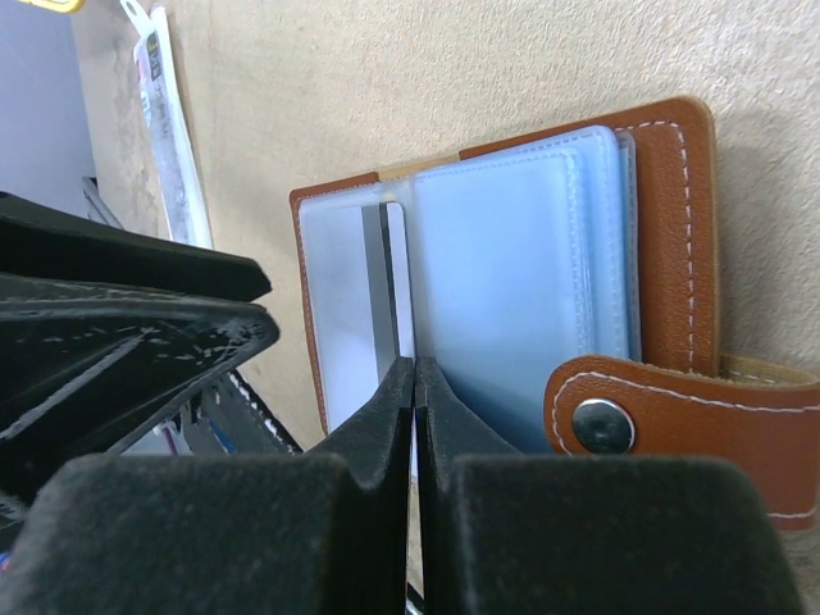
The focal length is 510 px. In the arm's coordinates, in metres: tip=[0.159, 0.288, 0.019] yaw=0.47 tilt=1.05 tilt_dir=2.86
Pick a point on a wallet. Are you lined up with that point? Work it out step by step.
Wallet: pixel (622, 285)
Going straight down, the gripper lands at: (438, 361)
Offset right in the picture ~ 0.069 m
Offset up in the picture ~ 0.036 m
Picture right, in the arm's axes = (cos(yaw), sin(yaw)) = (cos(0.47), sin(0.47)) = (0.892, 0.453)
Picture up, in the arm's axes = (-sin(yaw), cos(yaw)) = (-0.453, 0.892)
Move = offset right * picture right + offset up * picture up = 0.069 * (0.892, 0.453) + 0.036 * (-0.453, 0.892) = (0.045, 0.063) m
Target = tip + move = (0.159, 0.288) + (0.045, 0.063) = (0.204, 0.351) m
Length of the move = sqrt(0.045**2 + 0.063**2) = 0.077 m
Lined up (within 0.02 m)? 0.077 >= 0.02, so no
